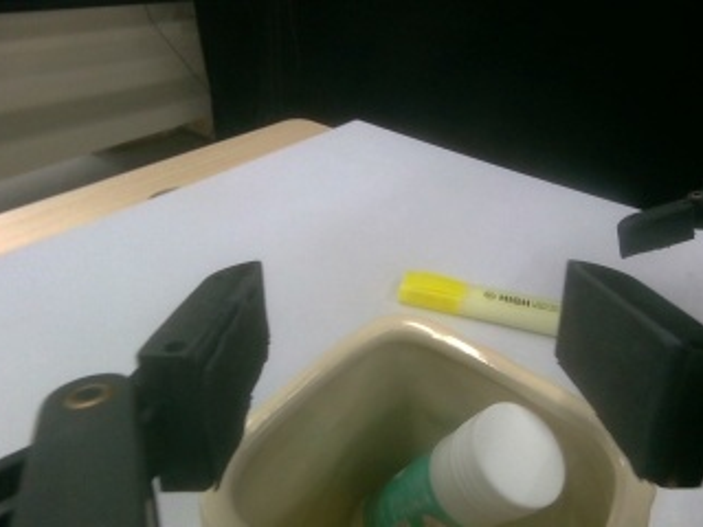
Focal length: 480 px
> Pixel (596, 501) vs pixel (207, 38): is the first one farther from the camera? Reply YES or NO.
NO
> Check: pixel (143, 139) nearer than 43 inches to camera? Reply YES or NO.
NO
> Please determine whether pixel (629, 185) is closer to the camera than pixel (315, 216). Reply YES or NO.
NO
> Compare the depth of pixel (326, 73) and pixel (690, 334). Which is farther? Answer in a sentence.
Pixel (326, 73) is farther.
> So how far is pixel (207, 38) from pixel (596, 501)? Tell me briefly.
approx 61.1 inches
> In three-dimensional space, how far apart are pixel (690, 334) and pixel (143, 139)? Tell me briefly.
Straight line: 91.2 inches.
